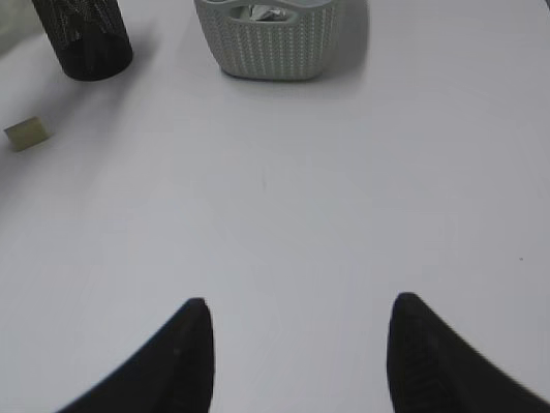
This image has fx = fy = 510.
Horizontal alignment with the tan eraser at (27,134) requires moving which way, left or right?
left
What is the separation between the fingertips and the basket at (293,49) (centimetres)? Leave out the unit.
42.1
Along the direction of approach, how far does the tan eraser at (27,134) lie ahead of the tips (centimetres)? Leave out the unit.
37.2
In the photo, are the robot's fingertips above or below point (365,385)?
above
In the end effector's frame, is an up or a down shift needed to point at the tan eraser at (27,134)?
down
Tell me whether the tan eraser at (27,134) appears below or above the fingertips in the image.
above
